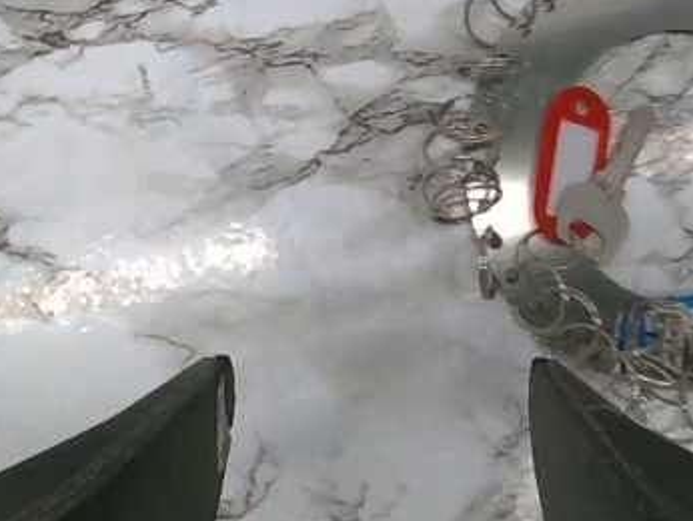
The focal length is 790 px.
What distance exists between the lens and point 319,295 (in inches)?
9.23

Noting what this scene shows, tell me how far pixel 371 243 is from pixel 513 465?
80mm

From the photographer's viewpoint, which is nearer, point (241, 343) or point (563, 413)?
point (563, 413)

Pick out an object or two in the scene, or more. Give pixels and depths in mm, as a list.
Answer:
- red key (571, 161): 237 mm

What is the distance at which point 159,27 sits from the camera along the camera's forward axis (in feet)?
0.776

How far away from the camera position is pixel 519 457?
0.770 feet

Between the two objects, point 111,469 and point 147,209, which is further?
point 147,209

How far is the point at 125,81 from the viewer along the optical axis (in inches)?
9.26

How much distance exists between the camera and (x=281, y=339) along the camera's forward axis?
0.233 meters

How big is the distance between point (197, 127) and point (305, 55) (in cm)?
3.9

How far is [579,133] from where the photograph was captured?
0.780 feet

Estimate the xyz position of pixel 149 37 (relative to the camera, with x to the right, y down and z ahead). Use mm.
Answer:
(-57, -65, 236)

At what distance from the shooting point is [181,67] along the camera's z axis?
0.236 metres

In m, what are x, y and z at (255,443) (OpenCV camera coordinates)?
(-0.026, 0.054, 0.232)

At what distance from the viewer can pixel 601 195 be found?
0.777 feet

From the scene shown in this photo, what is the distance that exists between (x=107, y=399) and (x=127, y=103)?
86 mm

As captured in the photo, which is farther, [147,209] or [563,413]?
[147,209]

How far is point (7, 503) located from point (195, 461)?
0.046m
